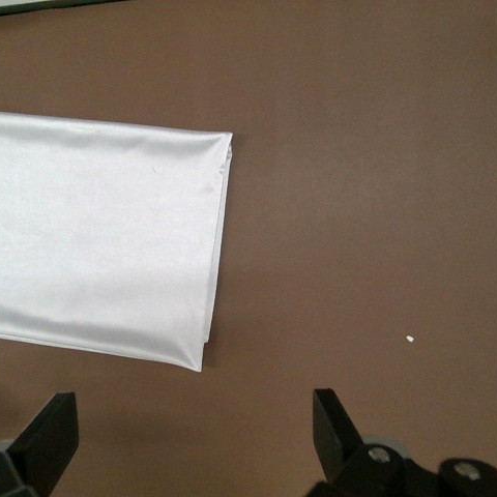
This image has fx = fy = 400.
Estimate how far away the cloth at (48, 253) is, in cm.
61.6
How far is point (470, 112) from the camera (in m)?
0.551
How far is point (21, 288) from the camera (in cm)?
62.1
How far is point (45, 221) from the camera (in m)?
0.614
